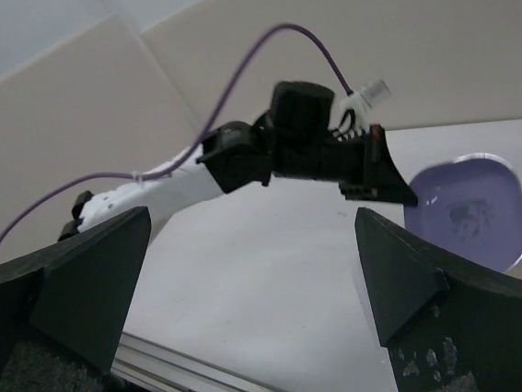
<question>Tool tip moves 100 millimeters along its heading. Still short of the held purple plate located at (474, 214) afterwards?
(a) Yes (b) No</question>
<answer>a</answer>
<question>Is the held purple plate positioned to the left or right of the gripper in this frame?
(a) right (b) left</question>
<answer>a</answer>
